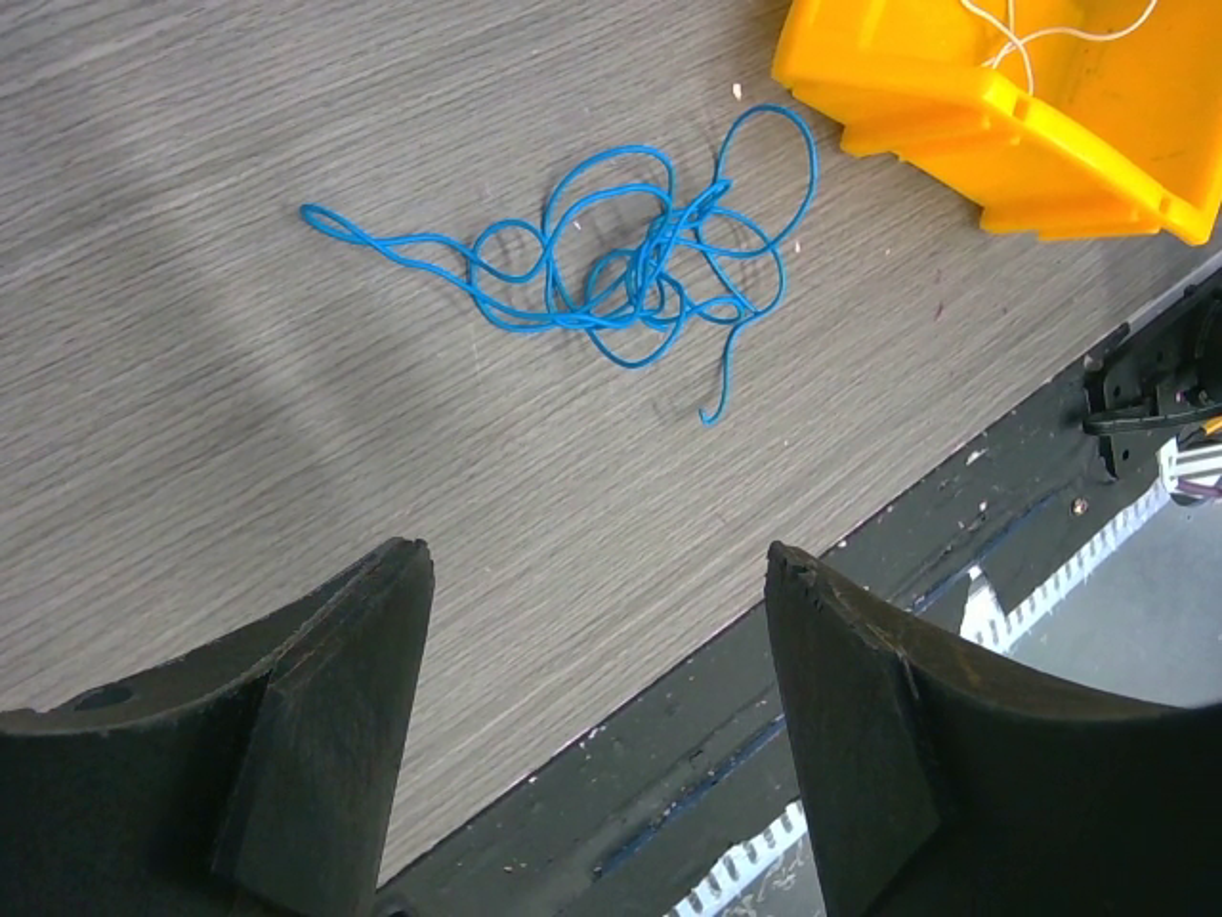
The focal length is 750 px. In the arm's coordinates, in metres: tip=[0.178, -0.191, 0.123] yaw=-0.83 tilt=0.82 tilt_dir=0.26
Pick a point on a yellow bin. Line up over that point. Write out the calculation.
Yellow bin: pixel (1089, 151)
Going straight down, the gripper lands at: (447, 466)
Gap right in the image ≈ 0.193 m
Gap up in the image ≈ 0.103 m
Image right, in the arm's axes = (cos(yaw), sin(yaw)) = (cos(-0.83), sin(-0.83)) = (0.675, -0.738)
Image up, in the arm's axes = (-sin(yaw), cos(yaw)) = (0.738, 0.675)
Move = gap right × image right + gap up × image up = 0.193 × (0.675, -0.738) + 0.103 × (0.738, 0.675) = (0.206, -0.073) m
Target = tip + move = (0.178, -0.191) + (0.206, -0.073) = (0.384, -0.264) m
Distance to move = √(0.206² + (-0.073)²) = 0.219 m
Already lined up (within 0.02 m)? 0.219 ≥ 0.02, so no
